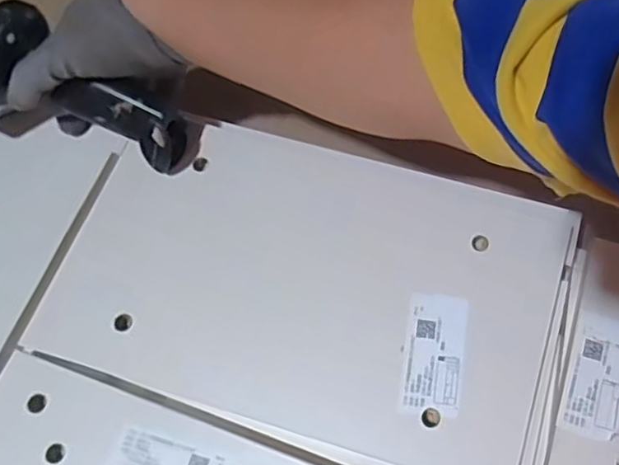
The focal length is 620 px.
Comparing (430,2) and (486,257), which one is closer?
(430,2)

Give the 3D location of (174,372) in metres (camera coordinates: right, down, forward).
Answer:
(-0.083, 0.091, 0.434)

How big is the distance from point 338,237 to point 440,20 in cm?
18.6

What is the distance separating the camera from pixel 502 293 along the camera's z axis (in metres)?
0.420

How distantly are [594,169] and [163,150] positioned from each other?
0.306m

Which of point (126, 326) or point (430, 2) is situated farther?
point (126, 326)

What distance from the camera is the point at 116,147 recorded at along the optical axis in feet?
1.640

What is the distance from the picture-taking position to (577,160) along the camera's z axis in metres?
0.256

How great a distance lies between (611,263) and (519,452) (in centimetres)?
14.2

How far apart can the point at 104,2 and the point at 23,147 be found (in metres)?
0.159

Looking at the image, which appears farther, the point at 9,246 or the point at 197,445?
the point at 9,246

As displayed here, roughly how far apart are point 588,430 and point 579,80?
237mm

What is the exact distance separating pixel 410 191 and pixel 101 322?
224 millimetres

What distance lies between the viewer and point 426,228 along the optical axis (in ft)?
1.420

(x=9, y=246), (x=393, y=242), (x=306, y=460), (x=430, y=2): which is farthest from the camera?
(x=9, y=246)

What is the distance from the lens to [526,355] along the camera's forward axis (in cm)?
41.1

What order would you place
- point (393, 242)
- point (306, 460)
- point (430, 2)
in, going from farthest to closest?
1. point (393, 242)
2. point (306, 460)
3. point (430, 2)

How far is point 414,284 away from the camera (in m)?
0.434

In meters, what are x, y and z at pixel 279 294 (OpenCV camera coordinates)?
(-0.017, 0.043, 0.441)

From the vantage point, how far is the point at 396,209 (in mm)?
435

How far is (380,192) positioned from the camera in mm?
432

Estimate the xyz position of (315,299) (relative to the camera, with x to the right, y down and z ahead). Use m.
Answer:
(0.008, 0.047, 0.440)

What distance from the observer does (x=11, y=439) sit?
43.5 centimetres
